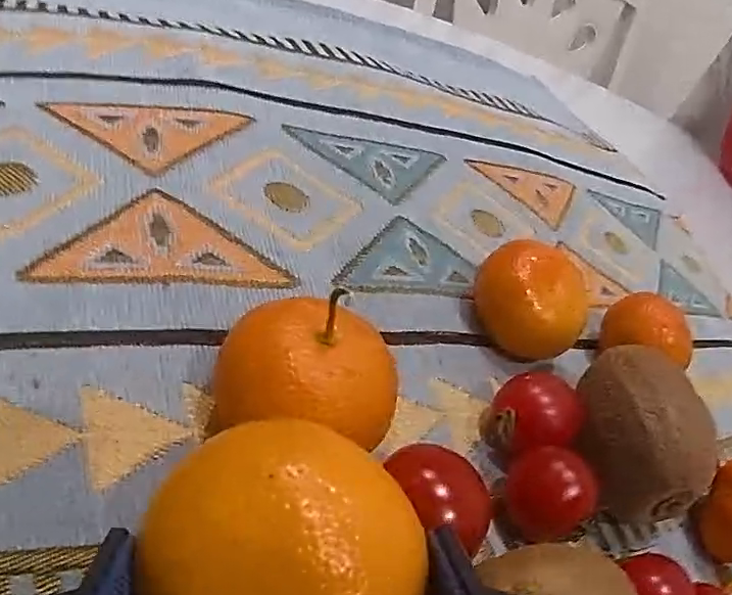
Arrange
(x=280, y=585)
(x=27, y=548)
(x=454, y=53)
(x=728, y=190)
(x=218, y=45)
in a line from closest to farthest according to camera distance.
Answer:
(x=280, y=585), (x=27, y=548), (x=218, y=45), (x=454, y=53), (x=728, y=190)

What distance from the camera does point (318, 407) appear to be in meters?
0.138

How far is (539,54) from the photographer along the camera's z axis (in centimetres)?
75.8

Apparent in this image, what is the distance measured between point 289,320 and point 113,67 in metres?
0.166

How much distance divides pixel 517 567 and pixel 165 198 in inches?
6.24

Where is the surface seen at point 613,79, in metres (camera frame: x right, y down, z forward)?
(0.360, -0.319, 0.825)

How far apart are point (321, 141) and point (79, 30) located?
4.88 inches

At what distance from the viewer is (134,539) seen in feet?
0.348

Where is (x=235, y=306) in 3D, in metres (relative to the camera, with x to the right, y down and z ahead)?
(-0.039, 0.002, 0.186)

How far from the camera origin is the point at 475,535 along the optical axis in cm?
13.9

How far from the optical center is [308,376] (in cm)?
13.9

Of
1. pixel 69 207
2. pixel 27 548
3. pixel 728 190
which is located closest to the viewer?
pixel 27 548

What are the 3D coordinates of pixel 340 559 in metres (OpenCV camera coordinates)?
(-0.003, 0.041, 0.094)

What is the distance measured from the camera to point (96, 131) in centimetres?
21.1

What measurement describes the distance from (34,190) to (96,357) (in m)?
0.068

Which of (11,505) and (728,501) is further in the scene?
(728,501)

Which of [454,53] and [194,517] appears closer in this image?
[194,517]

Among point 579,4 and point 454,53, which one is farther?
point 579,4

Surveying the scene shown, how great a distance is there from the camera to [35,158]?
190 millimetres

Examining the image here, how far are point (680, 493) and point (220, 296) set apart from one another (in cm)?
15.8

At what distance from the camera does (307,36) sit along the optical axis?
366 mm

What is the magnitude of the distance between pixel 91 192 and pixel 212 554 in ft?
0.460

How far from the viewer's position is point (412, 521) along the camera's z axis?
0.108 m
